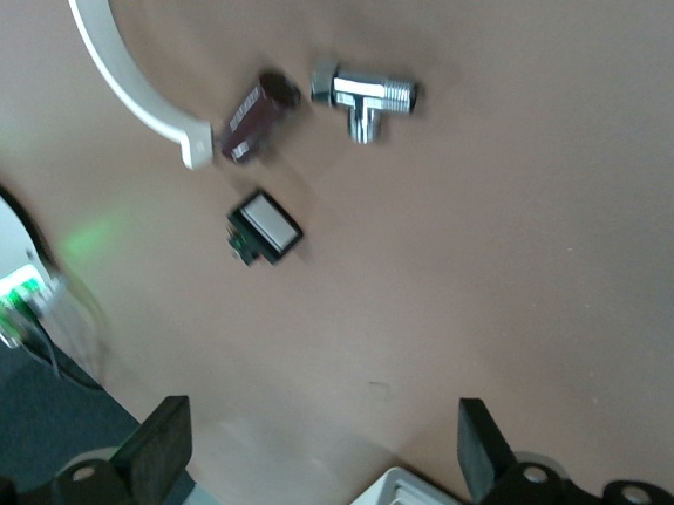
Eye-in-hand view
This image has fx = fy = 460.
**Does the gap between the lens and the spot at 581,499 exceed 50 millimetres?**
yes

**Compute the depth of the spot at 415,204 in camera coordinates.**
289 millimetres

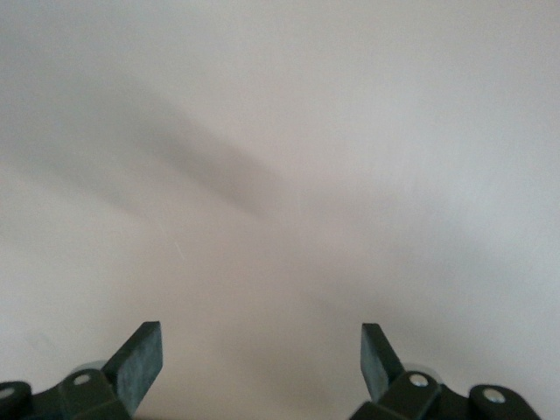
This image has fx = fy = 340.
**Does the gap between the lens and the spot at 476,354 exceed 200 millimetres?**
yes

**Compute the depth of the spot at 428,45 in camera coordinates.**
236 millimetres

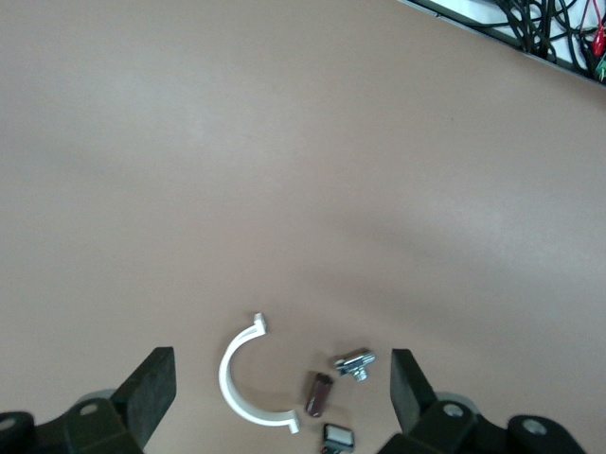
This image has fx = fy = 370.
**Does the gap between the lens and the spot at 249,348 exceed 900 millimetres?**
no

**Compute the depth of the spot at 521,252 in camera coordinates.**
550 millimetres

